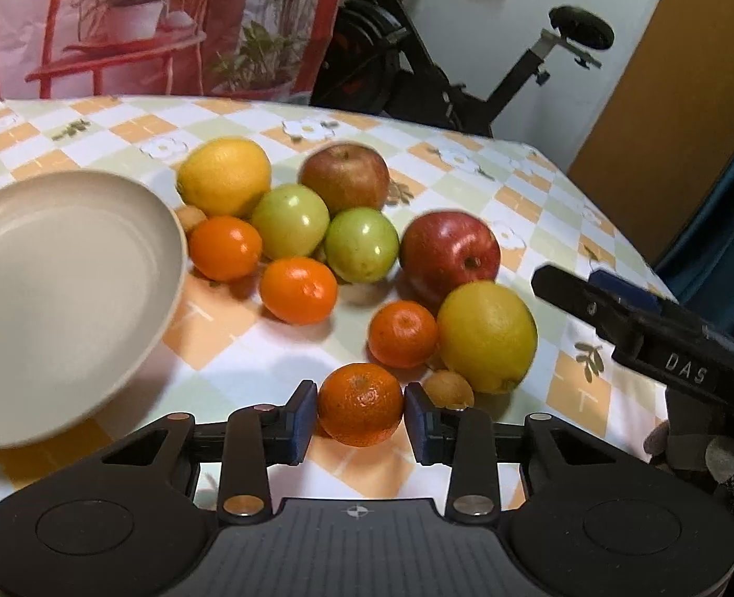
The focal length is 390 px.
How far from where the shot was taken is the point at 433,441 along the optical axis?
4.12 inches

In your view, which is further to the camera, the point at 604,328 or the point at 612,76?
the point at 612,76

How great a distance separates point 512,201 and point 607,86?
3.665 ft

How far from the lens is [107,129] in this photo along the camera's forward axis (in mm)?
293

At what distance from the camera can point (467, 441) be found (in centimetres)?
8.6

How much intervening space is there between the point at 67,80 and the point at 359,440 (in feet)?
2.77

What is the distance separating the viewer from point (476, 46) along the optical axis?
1.19 m

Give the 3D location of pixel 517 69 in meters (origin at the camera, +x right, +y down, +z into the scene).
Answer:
(0.449, -0.675, 0.949)

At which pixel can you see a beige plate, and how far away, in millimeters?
[53, 280], 171 millimeters

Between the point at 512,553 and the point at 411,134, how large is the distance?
473 mm

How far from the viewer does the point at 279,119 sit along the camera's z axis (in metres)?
0.39

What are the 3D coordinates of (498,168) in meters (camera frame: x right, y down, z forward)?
(0.168, -0.166, 0.461)

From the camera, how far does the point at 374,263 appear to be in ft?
0.73

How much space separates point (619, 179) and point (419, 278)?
30.91 inches

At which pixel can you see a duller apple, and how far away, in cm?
[345, 175], 23.7 cm

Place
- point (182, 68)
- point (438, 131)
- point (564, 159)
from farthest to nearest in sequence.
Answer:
1. point (564, 159)
2. point (182, 68)
3. point (438, 131)

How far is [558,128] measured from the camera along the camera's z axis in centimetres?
121.4

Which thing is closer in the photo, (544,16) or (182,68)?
(182,68)

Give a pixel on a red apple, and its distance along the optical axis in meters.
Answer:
(450, 254), 0.218 meters

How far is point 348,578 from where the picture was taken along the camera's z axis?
4.4cm

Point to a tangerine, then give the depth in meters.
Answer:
[361, 405], 0.147 meters

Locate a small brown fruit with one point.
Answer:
(447, 389)
